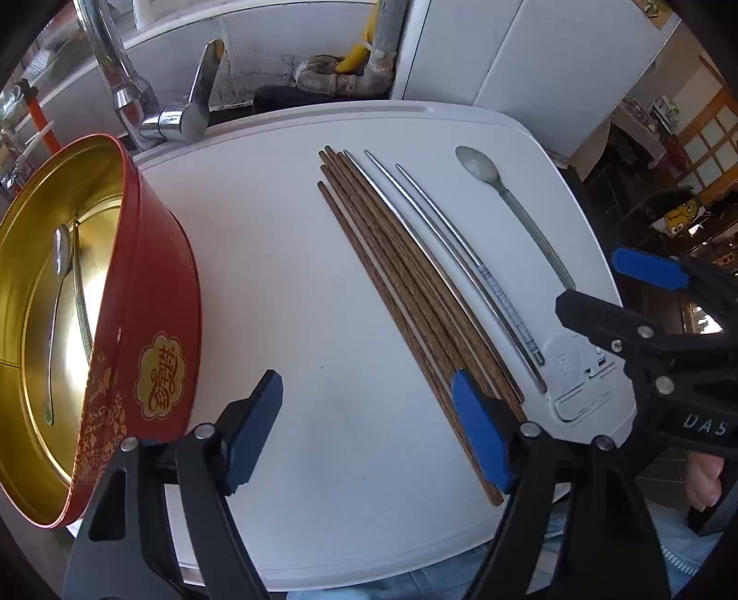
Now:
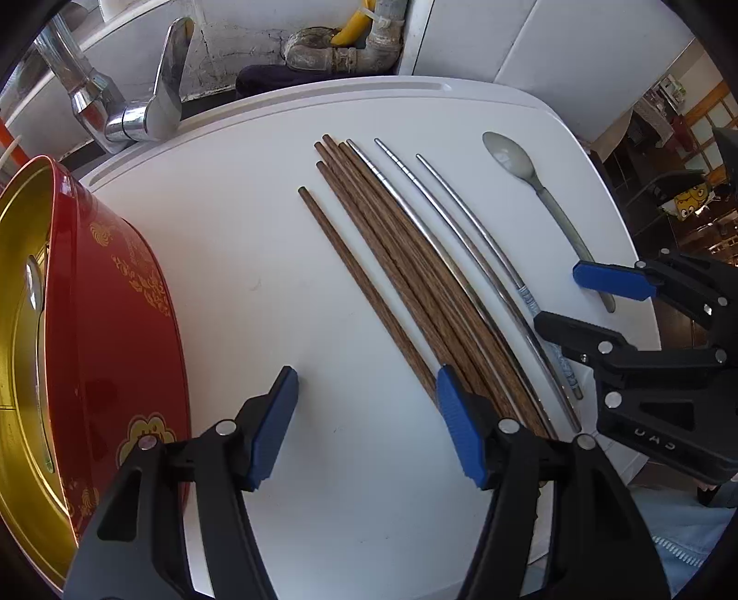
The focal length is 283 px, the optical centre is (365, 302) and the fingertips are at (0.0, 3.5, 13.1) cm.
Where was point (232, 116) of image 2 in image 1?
[251, 127]
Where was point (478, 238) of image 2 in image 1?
[447, 230]
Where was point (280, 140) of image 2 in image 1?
[291, 149]
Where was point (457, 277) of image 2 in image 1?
[432, 262]
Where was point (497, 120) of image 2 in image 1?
[470, 136]
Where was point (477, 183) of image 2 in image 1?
[448, 187]
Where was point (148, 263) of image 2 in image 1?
[183, 242]
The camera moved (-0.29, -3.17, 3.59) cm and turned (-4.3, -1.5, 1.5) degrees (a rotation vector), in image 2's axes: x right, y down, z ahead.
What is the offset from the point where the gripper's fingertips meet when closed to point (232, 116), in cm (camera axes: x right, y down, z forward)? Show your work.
Match in image 1: (251, 127)
Lens distortion: too large to triangulate
Estimated depth ≈ 16.4 cm
Right of the camera ≈ -10.2 cm
Down from the camera ≈ -14.3 cm
Offset = (right, down, depth) − fingertips = (-10.2, -14.3, 16.4) − (0.0, 3.5, 13.1) = (-10.2, -17.8, 3.3) cm
Is that point where the fingertips would close? no
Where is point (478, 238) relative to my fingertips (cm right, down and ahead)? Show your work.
Match in image 1: (447, 230)
Lens distortion: small
Without the rotation = (447, 230) rotated by (4.3, 1.5, -1.5) degrees = (455, 204)
Shift in y = 204 − 238 = -34 px
Pixels from centre = 204 − 302 = -98 px
Depth = (focal length × move down − pixels from centre × move ahead) / shift = (283 × (-3.17) − (-98) × 3.59) / (-34) = (-897.11 − (-351.82)) / (-34) = -545.29 / (-34) = 16.0 cm
Right of the camera ≈ 6.9 cm
Down from the camera ≈ -3.9 cm
Offset = (right, down, depth) − fingertips = (6.9, -3.9, 16.0) − (0.0, 3.5, 13.1) = (6.9, -7.4, 2.9) cm
Is that point where the fingertips would close? no
